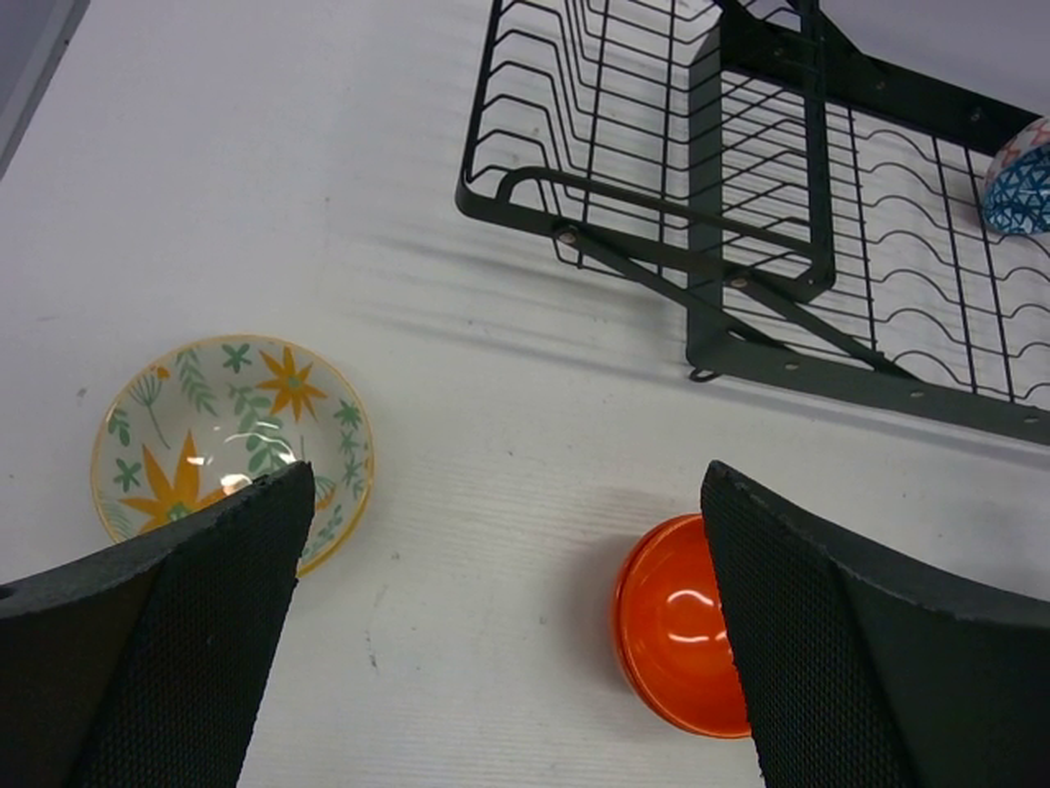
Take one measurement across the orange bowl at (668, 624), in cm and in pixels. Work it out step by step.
Actual span ≈ 9.9 cm
Edges: (647, 533), (692, 730)
Span in pixels = √((692 - 647)² + (730 - 533)²) = 202 px
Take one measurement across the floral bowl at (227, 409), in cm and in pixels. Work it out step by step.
Actual span ≈ 12.1 cm
Edges: (102, 422), (373, 473)
Span in pixels = √((373 - 102)² + (473 - 422)²) = 276 px
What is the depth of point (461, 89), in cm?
46.9
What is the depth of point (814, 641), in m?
0.089
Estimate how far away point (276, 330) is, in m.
0.381
